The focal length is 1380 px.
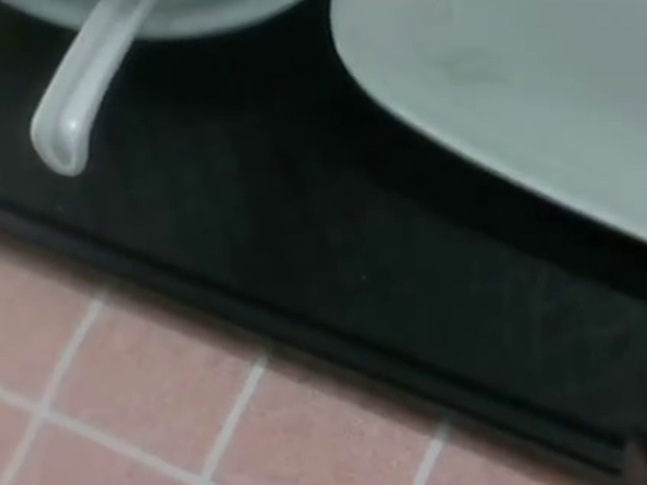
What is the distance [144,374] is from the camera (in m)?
0.360

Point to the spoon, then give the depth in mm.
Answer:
(93, 61), 345 mm

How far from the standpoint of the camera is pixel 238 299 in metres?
0.357

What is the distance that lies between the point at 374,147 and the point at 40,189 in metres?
0.093

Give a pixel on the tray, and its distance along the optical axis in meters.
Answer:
(238, 199), 0.369 meters

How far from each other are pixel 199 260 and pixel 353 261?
4.1cm

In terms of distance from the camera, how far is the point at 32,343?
0.369 m

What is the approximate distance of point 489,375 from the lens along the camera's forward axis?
34.1 cm

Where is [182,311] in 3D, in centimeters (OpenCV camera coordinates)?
(-3.7, 1.8, 36.4)

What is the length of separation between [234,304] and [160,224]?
0.107 feet

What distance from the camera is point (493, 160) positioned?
341 millimetres

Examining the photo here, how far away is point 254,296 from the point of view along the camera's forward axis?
0.359 m

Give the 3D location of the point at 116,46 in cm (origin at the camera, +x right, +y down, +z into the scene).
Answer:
(-5.3, -5.0, 35.0)

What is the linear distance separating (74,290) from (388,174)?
0.296 ft

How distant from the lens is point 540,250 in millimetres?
350

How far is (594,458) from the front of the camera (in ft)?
1.064
